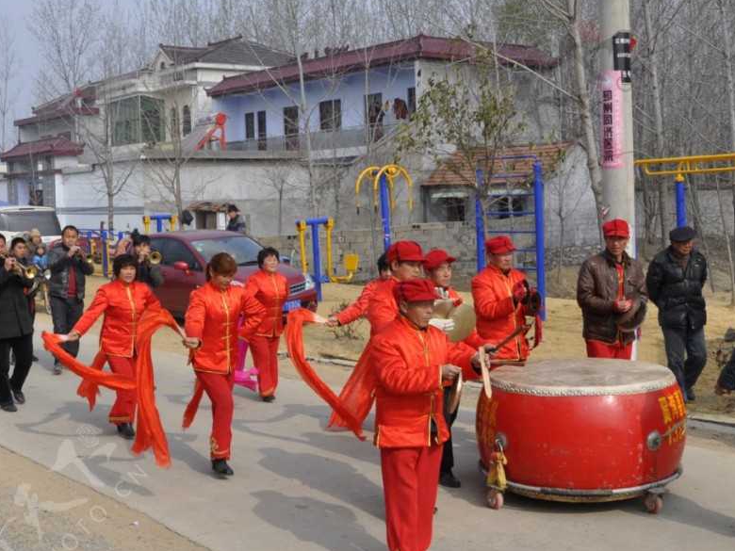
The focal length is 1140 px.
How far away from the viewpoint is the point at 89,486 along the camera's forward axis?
8.73m

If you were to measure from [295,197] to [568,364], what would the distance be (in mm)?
24640

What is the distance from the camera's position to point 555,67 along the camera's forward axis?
2091cm

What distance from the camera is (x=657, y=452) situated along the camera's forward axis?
294 inches

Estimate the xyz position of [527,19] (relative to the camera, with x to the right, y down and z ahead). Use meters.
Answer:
(3.00, -4.83, 21.55)

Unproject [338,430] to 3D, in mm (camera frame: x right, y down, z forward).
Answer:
(-267, 1423, 10436)

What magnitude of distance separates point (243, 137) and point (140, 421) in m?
27.7

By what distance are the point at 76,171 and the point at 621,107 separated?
96.1ft

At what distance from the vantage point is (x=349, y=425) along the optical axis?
784cm

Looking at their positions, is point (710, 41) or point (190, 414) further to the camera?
point (710, 41)

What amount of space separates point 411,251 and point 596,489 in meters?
1.94

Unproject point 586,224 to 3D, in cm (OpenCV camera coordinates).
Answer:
(504, -118, 2654)

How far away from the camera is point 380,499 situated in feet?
27.1

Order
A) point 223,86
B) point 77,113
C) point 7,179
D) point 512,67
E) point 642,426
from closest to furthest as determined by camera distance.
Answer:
point 642,426
point 512,67
point 77,113
point 223,86
point 7,179

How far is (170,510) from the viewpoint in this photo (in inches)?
316

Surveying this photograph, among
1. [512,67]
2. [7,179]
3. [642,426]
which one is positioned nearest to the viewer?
[642,426]

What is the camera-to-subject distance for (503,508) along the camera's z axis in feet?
25.9

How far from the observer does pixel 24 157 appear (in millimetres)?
42028

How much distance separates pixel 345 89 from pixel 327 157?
2053 millimetres

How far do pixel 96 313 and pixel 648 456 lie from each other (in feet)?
15.7

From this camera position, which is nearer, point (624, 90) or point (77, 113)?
point (624, 90)

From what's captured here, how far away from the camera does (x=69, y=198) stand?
125ft
